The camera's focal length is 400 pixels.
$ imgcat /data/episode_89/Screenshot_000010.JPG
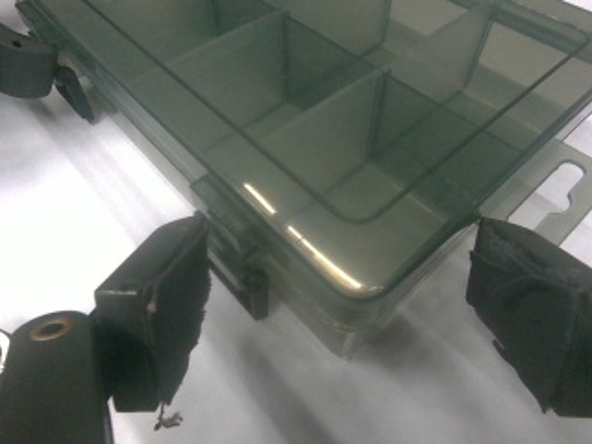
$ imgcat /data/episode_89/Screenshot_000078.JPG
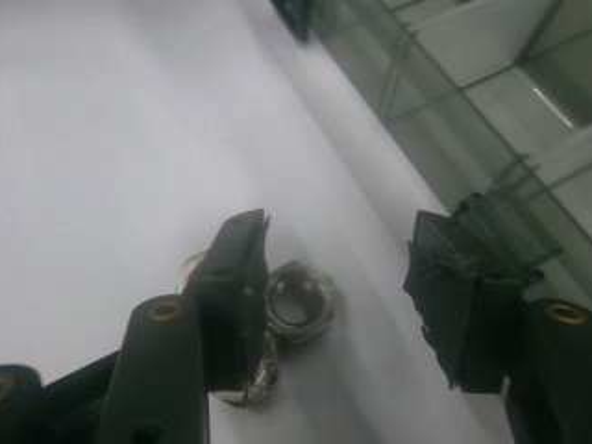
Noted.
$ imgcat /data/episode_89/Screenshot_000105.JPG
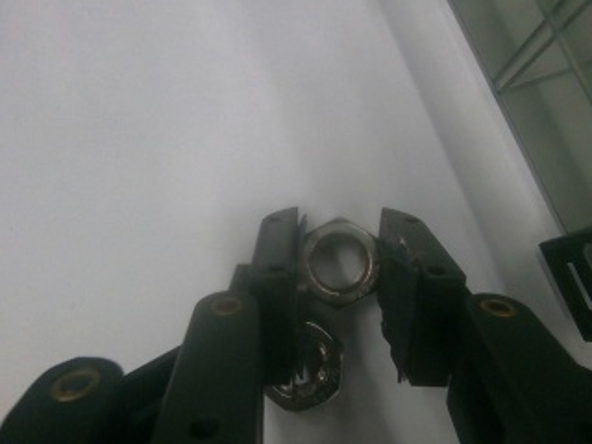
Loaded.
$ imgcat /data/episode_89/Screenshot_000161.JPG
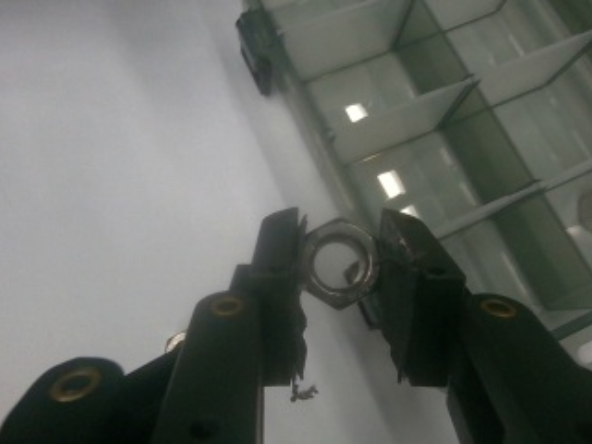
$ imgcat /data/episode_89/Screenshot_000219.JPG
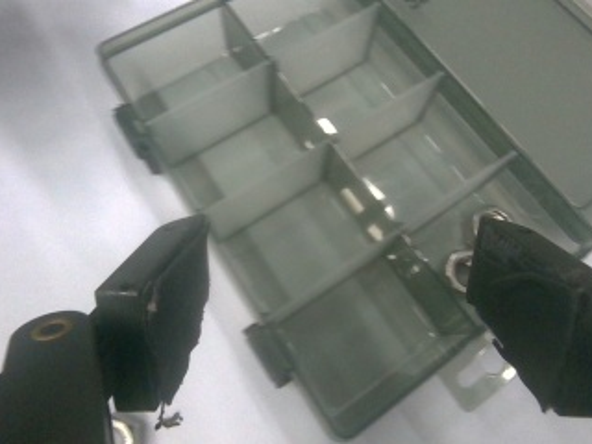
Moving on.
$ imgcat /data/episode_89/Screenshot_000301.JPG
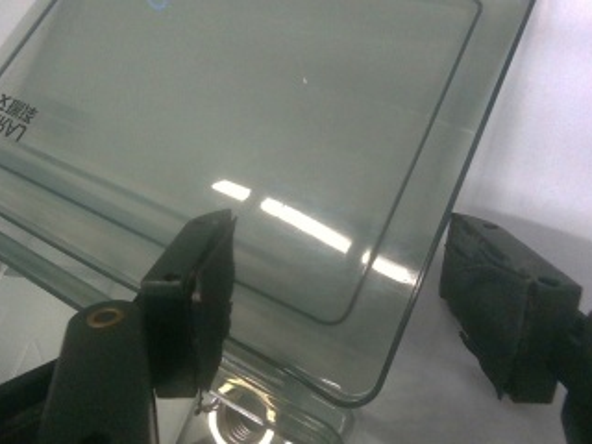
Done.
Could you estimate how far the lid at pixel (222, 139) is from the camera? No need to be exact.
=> 14 cm
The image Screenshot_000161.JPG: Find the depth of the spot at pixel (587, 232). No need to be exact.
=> 18 cm
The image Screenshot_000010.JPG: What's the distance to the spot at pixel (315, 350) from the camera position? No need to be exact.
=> 12 cm
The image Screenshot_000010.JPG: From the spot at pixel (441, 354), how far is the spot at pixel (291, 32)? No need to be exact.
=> 12 cm
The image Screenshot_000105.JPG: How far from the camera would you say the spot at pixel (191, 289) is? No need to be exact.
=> 11 cm
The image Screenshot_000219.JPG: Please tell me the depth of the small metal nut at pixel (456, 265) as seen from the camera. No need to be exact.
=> 19 cm
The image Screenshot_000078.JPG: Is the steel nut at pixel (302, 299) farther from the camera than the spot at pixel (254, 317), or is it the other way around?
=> the steel nut at pixel (302, 299)
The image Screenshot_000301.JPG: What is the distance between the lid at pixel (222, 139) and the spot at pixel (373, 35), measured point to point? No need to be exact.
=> 6 cm
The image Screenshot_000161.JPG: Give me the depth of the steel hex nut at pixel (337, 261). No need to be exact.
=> 9 cm
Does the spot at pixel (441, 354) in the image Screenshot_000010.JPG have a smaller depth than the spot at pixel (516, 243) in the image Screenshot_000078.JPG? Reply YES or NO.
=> NO
